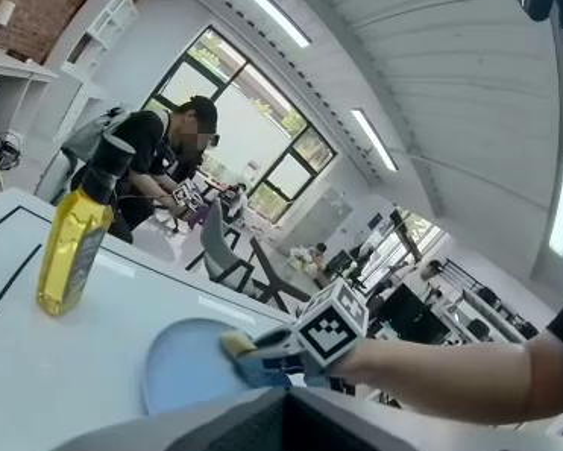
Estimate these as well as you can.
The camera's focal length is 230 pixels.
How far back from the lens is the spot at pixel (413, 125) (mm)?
2758

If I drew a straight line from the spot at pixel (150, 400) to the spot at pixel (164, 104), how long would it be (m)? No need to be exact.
4.50

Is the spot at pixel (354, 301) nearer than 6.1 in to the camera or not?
No.

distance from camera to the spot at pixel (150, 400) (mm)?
181

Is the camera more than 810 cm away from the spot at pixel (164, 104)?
No.

